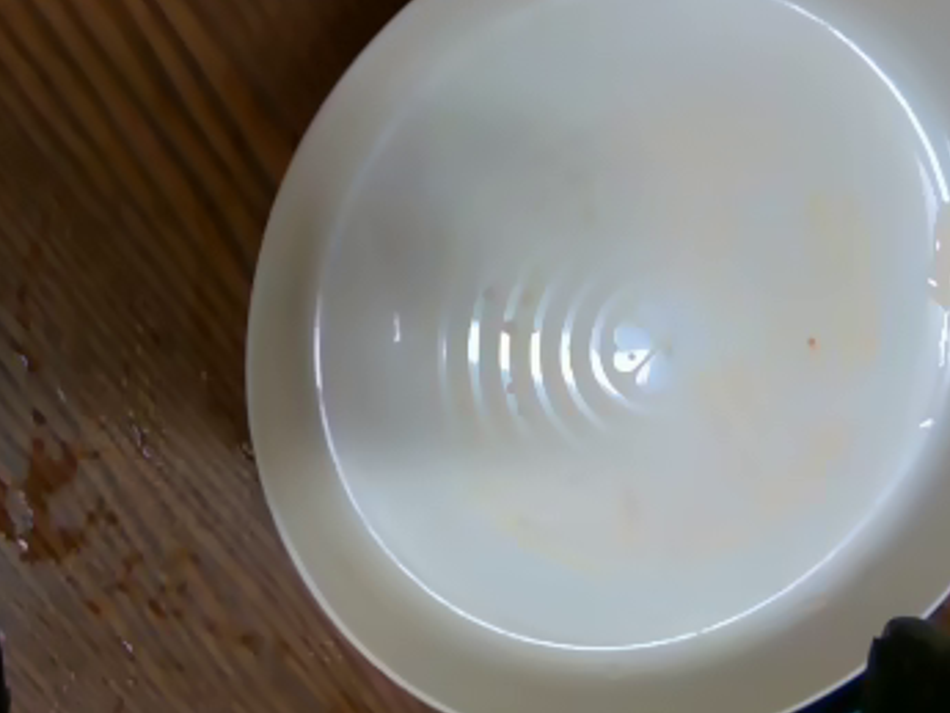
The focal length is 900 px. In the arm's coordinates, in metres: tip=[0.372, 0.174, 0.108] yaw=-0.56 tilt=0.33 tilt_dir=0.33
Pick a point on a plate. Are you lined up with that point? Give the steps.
Plate: pixel (651, 312)
Going straight down, the gripper lands at: (326, 390)
Offset right in the picture: about 0.078 m
Offset up in the picture: about 0.016 m
Picture right, in the arm's axes = (cos(yaw), sin(yaw)) = (cos(-0.56), sin(-0.56)) = (0.847, -0.531)
Picture up, in the arm's axes = (-sin(yaw), cos(yaw)) = (0.531, 0.847)
Move = offset right * picture right + offset up * picture up = 0.078 * (0.847, -0.531) + 0.016 * (0.531, 0.847) = (0.075, -0.028) m
Goal = tip + move = (0.372, 0.174) + (0.075, -0.028) = (0.447, 0.146) m
Distance to move = sqrt(0.075^2 + (-0.028)^2) = 0.080 m
Lined up (within 0.02 m)? 0.080 >= 0.02, so no
